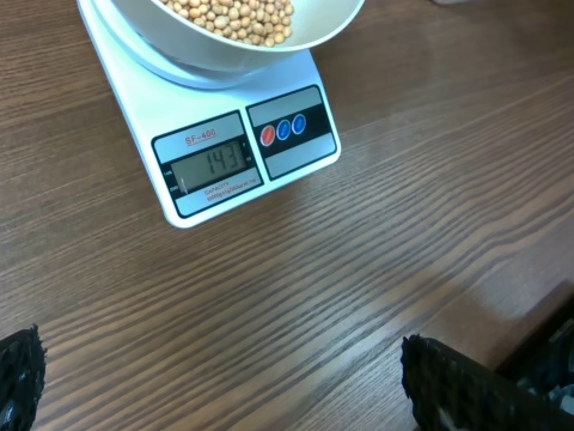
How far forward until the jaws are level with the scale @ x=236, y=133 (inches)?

7.7 in.

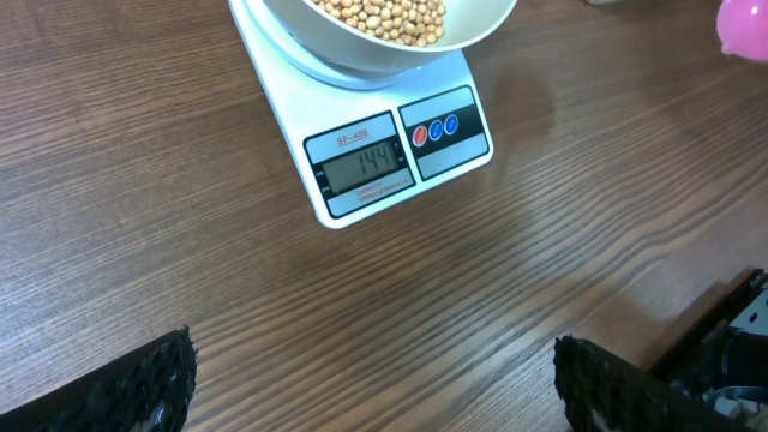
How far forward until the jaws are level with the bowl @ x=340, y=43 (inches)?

5.4 in.

